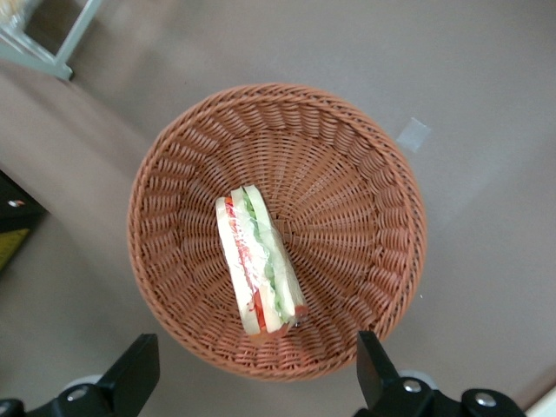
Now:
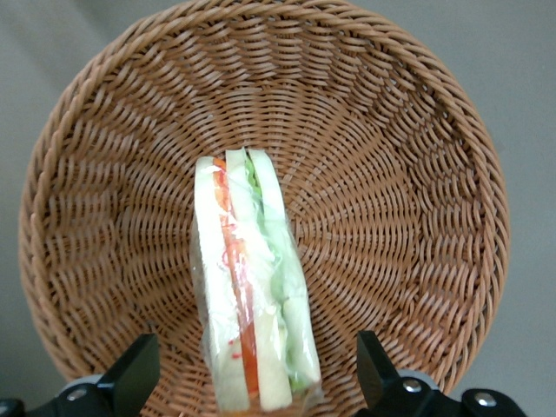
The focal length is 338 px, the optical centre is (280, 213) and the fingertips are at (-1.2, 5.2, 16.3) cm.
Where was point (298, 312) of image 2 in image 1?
[281, 282]
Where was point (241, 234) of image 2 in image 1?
[246, 245]
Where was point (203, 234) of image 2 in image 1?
[225, 247]
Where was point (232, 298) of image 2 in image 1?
[245, 281]
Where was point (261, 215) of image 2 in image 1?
[256, 230]
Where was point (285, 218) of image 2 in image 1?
[271, 228]
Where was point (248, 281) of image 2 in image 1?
[252, 271]
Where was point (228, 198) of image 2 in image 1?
[236, 224]
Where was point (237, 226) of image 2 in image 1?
[243, 240]
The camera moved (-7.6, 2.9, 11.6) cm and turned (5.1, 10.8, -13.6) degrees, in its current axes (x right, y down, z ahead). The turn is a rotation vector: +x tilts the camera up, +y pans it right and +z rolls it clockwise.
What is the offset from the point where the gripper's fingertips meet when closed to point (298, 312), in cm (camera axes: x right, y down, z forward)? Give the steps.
In image 1: (281, 282)
Lens distortion: small
With the camera's turn undone = (281, 282) rotated by (-5.1, -10.8, 13.6) degrees = (196, 306)
Disparity in x = 196 - 298 = -102 px
Pixels from centre = 196 - 280 = -84 px
Depth = (focal length * move right - pixels from centre * move ahead) / disparity = (338 * (-7.6) - (-84) * 11.6) / (-102) = (-2568.8 - (-974.4)) / (-102) = -1594.4 / (-102) = 15.6 cm
Right of the camera = (x - centre x) * depth / focal length = (298 - 280) * 15.6 / 338 = 0.8 cm
Down from the camera = (y - centre y) * depth / focal length = (312 - 213) * 15.6 / 338 = 4.6 cm
Offset = (right, down, depth) - fingertips = (0.8, 4.6, 15.6) - (-1.2, 5.2, 16.3) = (2.0, -0.6, -0.7) cm
Would the fingertips close on that exact spot? maybe
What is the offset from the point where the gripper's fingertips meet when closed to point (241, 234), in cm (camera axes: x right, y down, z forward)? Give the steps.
In image 1: (246, 245)
Lens distortion: small
With the camera's turn undone = (246, 245) rotated by (-5.1, -10.8, 13.6) degrees = (169, 260)
Disparity in x = 169 - 241 = -72 px
Pixels from centre = 169 - 280 = -111 px
Depth = (focal length * move right - pixels from centre * move ahead) / disparity = (338 * (-7.6) - (-111) * 11.6) / (-72) = (-2568.8 - (-1287.6)) / (-72) = -1281.2 / (-72) = 17.8 cm
Right of the camera = (x - centre x) * depth / focal length = (241 - 280) * 17.8 / 338 = -2.1 cm
Down from the camera = (y - centre y) * depth / focal length = (234 - 213) * 17.8 / 338 = 1.1 cm
Offset = (right, down, depth) - fingertips = (-2.1, 1.1, 17.8) - (-1.2, 5.2, 16.3) = (-0.9, -4.1, 1.5) cm
Would the fingertips close on that exact spot? no
